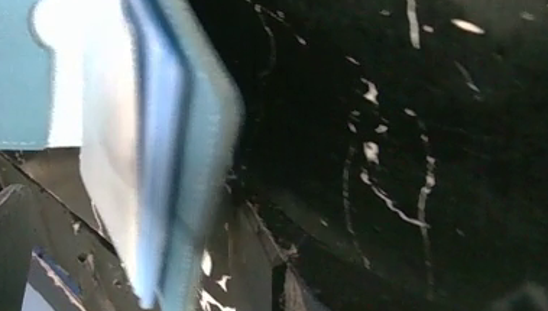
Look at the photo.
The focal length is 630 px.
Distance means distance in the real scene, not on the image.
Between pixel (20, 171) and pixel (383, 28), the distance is 28.3 cm.
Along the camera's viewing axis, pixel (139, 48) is 13.1 cm out.
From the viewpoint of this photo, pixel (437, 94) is 11.7 cm away.
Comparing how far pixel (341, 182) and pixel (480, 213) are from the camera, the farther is pixel (341, 182).
